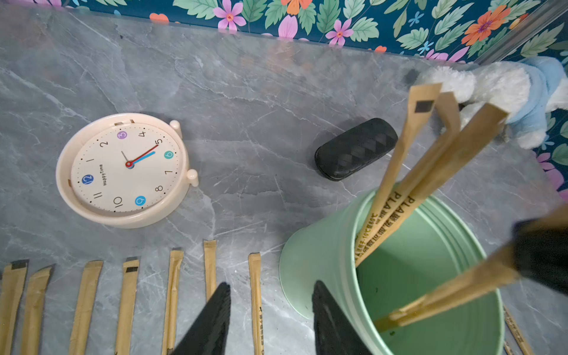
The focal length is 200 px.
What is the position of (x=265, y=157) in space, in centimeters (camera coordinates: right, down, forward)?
(-1.4, -2.9, 30.1)

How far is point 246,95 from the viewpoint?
1.108ft

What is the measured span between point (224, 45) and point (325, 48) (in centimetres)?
21.6

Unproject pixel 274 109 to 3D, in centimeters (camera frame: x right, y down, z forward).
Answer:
(0.0, -11.1, 34.0)

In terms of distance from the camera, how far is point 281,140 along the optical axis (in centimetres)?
31.9

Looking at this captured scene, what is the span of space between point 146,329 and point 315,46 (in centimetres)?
51.5

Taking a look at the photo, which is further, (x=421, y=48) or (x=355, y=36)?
(x=421, y=48)

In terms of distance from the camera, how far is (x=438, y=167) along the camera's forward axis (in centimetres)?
9.5

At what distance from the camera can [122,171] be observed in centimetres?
22.1

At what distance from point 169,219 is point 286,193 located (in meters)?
0.152

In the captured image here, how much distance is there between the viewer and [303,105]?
35.8 cm

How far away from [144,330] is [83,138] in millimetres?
203

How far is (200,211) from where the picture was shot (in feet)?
0.822

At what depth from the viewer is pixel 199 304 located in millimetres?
215

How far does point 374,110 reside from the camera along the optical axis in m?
0.396

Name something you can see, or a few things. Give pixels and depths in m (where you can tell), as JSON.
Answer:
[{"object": "black glasses case", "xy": [356, 148]}, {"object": "round cream clock", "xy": [125, 168], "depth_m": 0.223}, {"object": "container", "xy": [319, 255]}]

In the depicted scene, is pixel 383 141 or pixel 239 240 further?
pixel 383 141

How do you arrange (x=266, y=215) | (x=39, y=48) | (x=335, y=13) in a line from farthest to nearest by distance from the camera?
(x=335, y=13), (x=39, y=48), (x=266, y=215)
